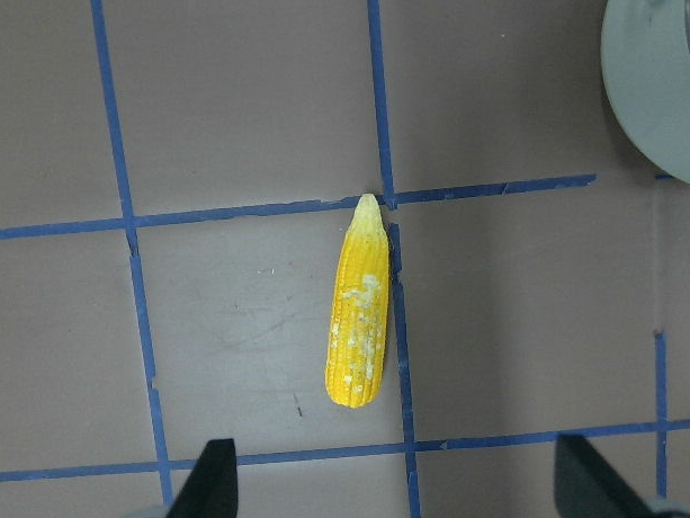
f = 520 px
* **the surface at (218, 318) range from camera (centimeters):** 50
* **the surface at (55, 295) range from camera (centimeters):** 50
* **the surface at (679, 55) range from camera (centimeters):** 33
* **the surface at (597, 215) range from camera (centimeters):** 47
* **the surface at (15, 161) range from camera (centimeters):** 48
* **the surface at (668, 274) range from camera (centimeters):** 48
